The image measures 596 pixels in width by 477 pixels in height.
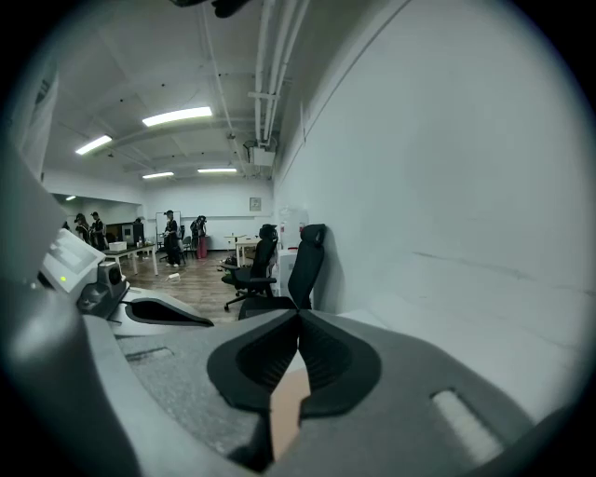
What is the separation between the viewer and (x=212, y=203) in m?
4.723

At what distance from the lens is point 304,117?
1520mm

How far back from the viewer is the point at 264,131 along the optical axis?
2213mm

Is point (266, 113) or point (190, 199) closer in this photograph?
point (266, 113)

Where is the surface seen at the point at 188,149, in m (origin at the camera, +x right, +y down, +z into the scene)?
(-3.525, -2.860, 3.368)

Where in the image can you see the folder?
(287, 410)

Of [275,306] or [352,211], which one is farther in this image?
[275,306]

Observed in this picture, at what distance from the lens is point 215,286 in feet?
7.951

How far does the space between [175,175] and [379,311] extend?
273.23 inches

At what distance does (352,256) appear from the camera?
2.491 feet

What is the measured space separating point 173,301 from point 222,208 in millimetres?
5518

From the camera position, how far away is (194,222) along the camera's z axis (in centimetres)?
438.7

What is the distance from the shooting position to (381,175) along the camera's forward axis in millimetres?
526

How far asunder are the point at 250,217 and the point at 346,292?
4.754m

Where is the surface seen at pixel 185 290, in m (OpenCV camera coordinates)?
(-2.083, 0.960, 2.099)

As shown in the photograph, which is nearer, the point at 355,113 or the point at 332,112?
the point at 355,113

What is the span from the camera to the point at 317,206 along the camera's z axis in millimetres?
1258

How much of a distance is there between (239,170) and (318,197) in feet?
15.293
